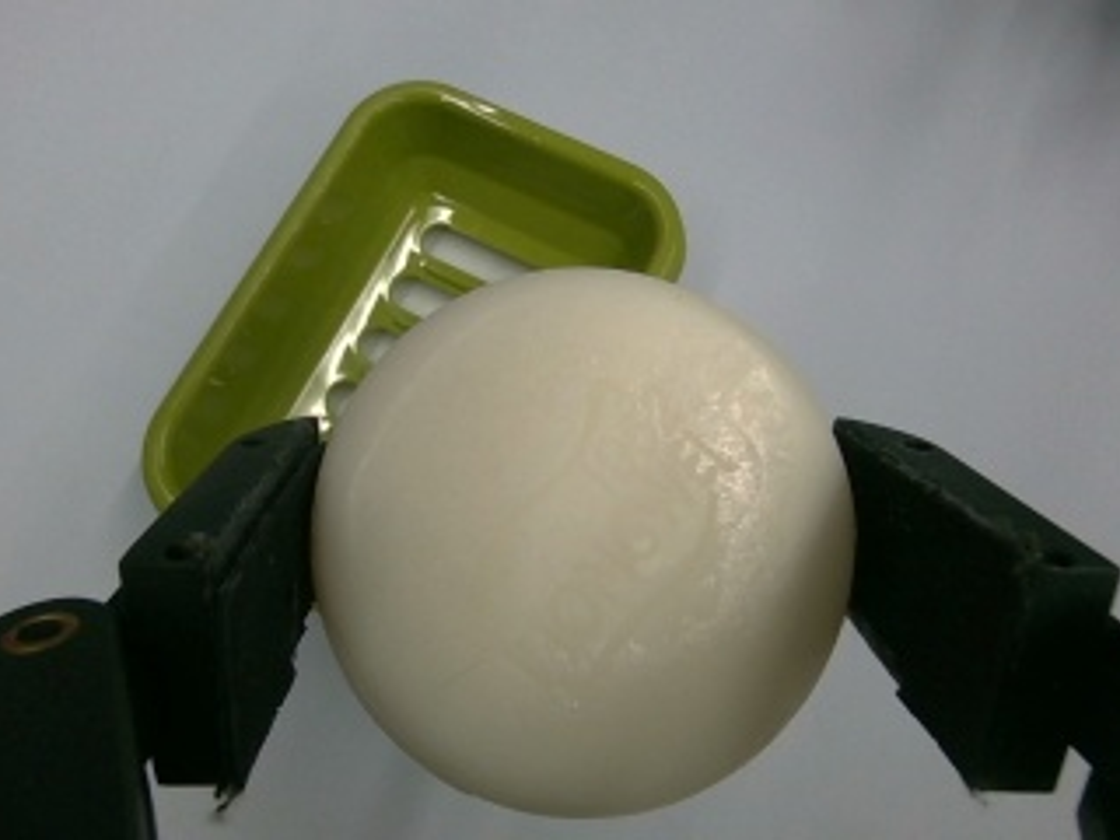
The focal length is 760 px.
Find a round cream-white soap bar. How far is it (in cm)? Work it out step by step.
Location: (582, 516)
Edges: (313, 542), (852, 542)
Size in pixels = 852 - 313 = 539 px
Actual size: about 6.0 cm
Depth = focal length * actual size / size in pixels = 760 * 6.0 / 539 = 8.5 cm
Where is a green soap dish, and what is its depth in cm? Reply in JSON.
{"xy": [453, 197], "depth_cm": 21.9}
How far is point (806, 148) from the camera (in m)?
0.237
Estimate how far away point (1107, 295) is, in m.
0.223
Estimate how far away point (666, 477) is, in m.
0.080
